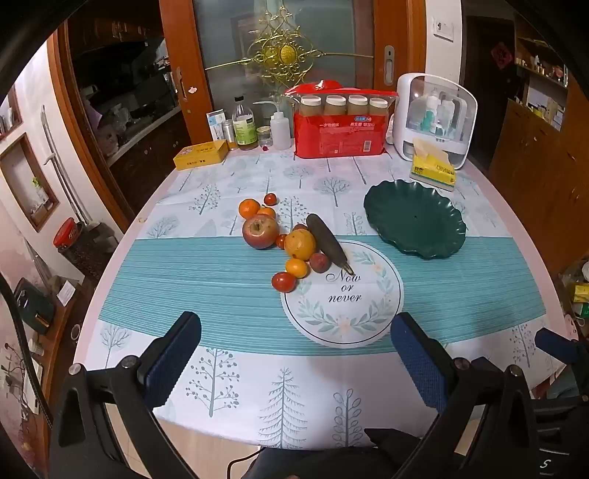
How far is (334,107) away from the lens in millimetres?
522

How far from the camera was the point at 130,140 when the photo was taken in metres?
1.177

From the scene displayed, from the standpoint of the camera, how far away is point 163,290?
38.2 centimetres

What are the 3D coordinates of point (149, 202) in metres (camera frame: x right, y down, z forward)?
(-0.445, -0.146, 0.590)

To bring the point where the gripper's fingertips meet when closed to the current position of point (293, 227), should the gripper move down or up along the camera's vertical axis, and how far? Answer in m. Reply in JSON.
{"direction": "up", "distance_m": 0.077}

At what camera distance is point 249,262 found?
1.354 ft

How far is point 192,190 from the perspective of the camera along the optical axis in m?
0.602

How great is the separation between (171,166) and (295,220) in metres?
1.797

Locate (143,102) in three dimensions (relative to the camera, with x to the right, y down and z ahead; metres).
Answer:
(-1.576, -1.545, 1.614)

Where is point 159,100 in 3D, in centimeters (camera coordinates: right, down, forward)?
(-130.1, -145.6, 157.0)

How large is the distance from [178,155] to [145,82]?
190.2 cm

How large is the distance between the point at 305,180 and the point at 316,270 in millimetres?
293

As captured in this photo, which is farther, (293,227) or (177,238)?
(177,238)

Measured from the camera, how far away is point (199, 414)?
0.239 meters

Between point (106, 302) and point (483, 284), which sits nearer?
point (483, 284)

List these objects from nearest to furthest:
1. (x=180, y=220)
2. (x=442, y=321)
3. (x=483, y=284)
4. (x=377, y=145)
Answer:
(x=442, y=321), (x=483, y=284), (x=180, y=220), (x=377, y=145)

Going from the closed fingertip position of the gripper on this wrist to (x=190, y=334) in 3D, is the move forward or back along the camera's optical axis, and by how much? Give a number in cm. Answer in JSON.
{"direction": "back", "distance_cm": 3.3}

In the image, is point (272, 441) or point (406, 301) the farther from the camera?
point (406, 301)

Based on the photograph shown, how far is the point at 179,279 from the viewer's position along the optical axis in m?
0.398

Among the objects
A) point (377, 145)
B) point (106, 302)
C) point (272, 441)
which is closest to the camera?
point (272, 441)

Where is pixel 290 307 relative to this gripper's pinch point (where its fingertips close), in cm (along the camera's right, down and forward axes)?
(-0.4, 5.6, 21.8)

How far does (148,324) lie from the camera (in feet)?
1.098

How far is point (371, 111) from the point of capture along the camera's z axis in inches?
21.20

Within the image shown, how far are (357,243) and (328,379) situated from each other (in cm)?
25.6

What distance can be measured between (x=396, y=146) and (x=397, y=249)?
0.444m

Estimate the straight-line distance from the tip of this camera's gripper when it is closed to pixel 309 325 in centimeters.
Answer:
21.2

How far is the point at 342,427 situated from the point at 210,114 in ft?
3.132
